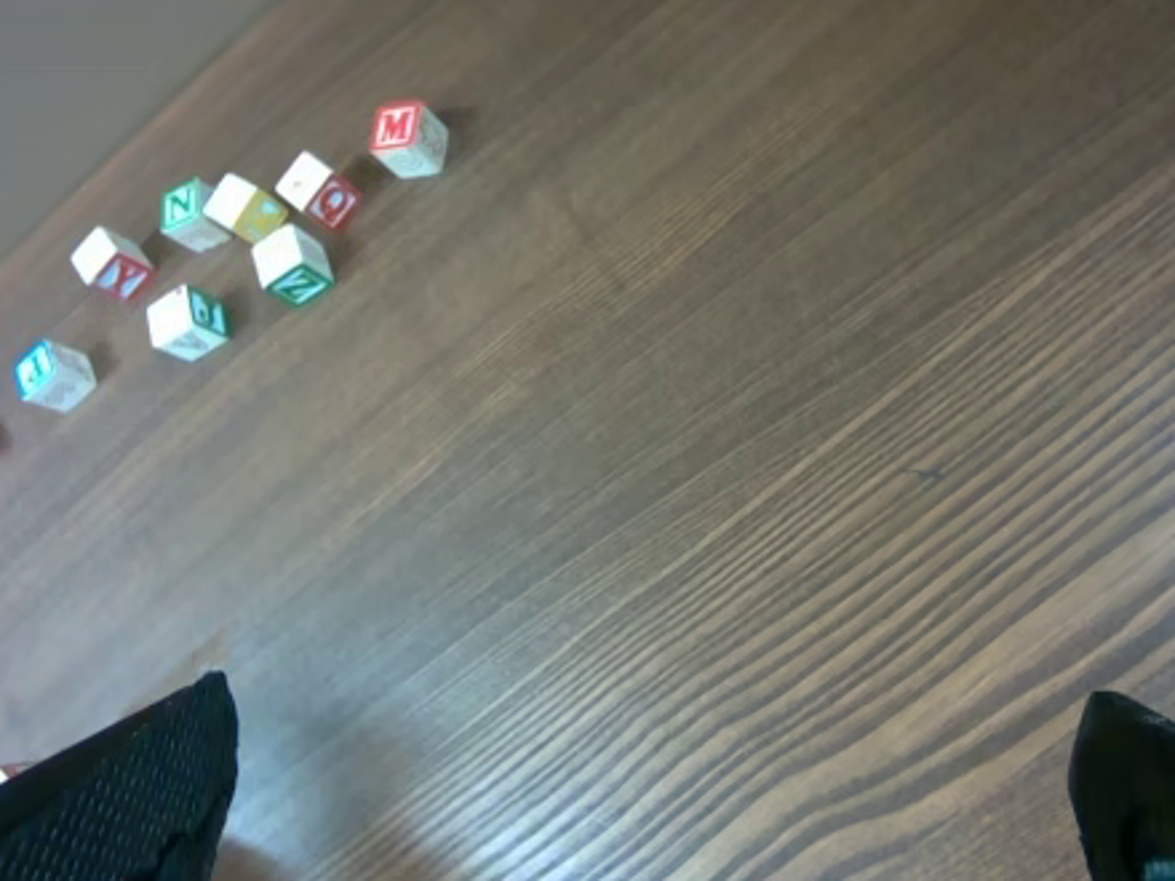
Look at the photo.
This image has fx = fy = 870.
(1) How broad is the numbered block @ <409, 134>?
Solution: Approx. 4.1 centimeters
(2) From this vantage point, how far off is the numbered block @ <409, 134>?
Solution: Approx. 48.4 centimeters
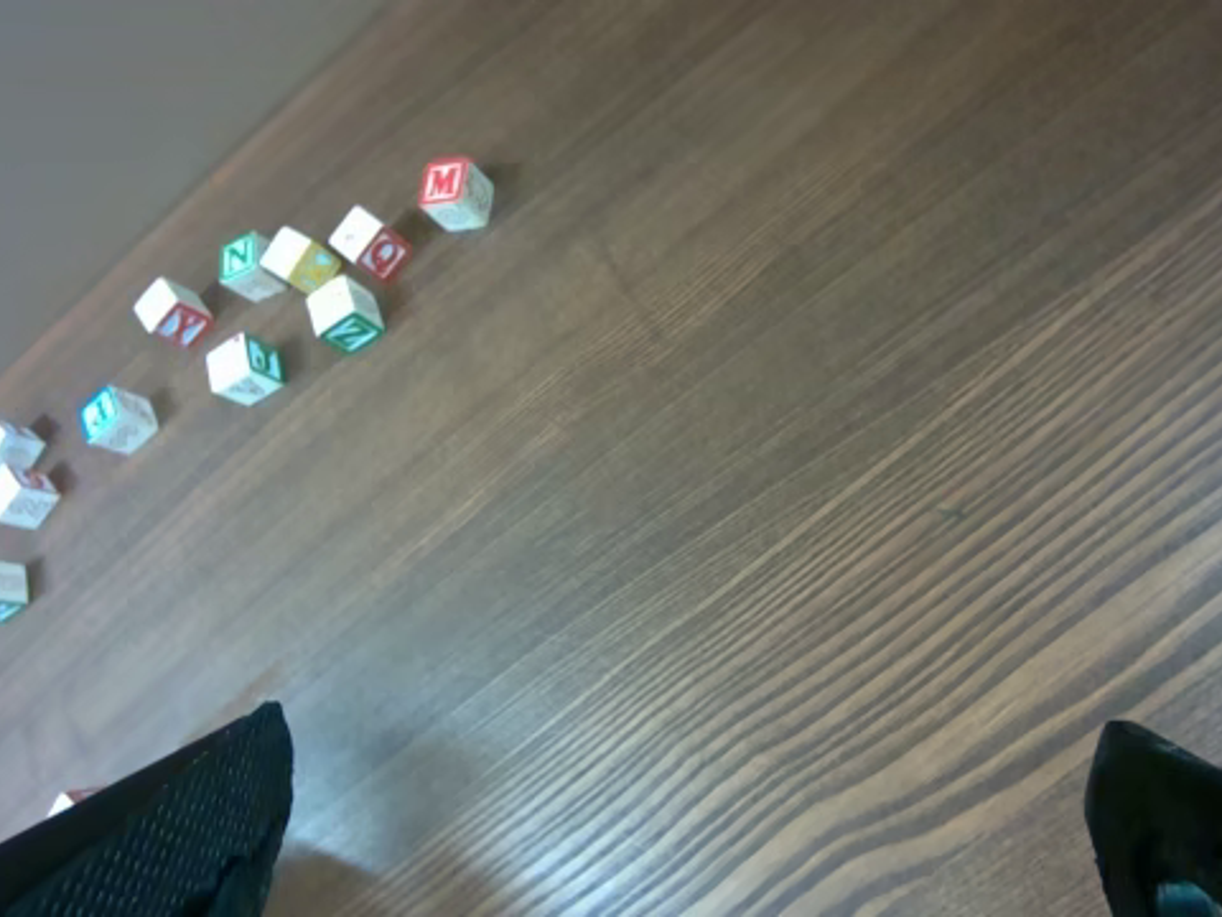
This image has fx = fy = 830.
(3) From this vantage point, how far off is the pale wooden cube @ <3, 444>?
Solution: Approx. 56.3 centimeters
